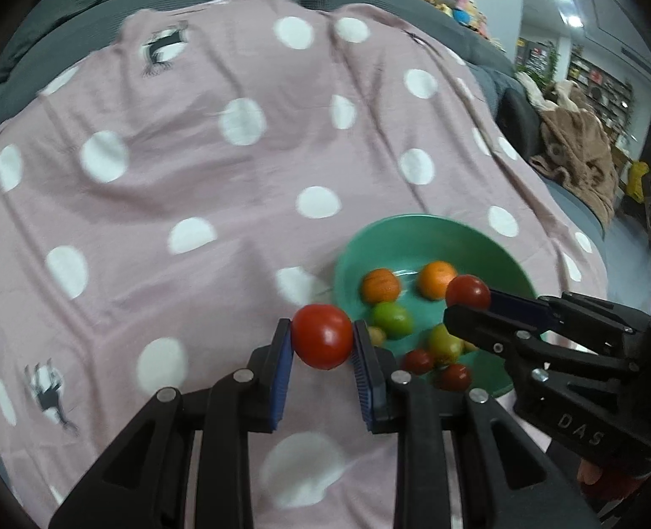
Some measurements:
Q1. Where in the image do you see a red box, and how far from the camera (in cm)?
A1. This image doesn't seem to have a red box in it.

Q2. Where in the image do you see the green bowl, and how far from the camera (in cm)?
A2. (408, 234), 27.9 cm

